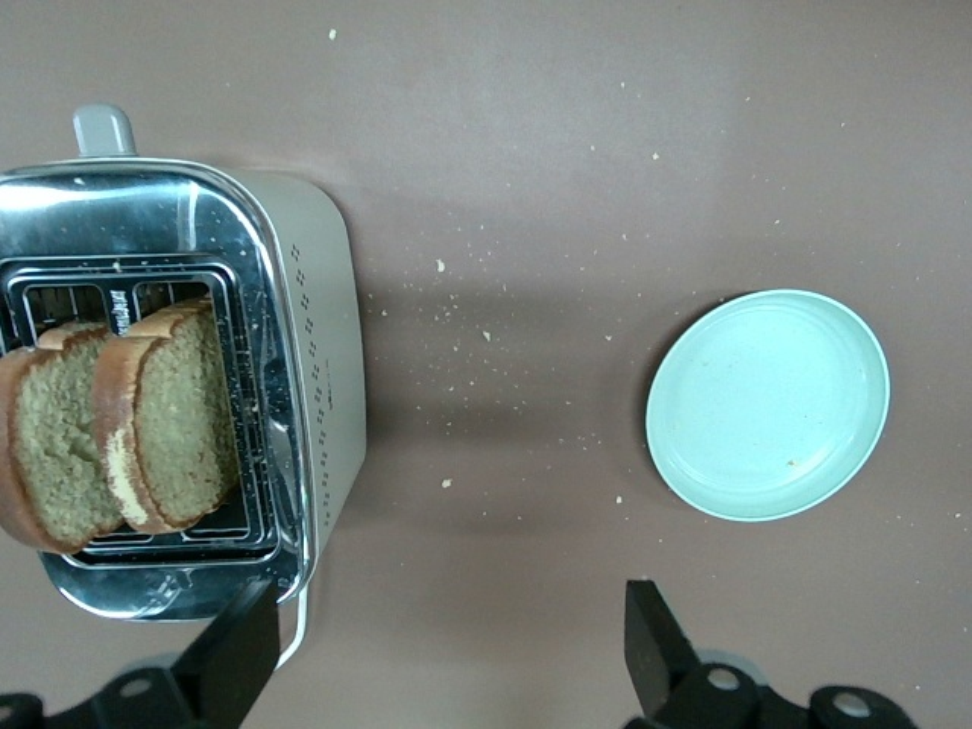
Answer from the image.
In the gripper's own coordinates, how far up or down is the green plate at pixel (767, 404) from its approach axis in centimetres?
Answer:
0.5 cm up
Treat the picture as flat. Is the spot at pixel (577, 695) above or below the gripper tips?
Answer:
below
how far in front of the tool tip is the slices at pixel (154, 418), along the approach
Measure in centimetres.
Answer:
around 9.9 cm
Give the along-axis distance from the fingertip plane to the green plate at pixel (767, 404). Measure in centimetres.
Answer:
around 33.0 cm
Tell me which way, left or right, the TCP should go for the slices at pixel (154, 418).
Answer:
left
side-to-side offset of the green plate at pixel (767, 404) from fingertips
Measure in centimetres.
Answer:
24.2 cm right
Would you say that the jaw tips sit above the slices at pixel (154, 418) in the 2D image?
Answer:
no
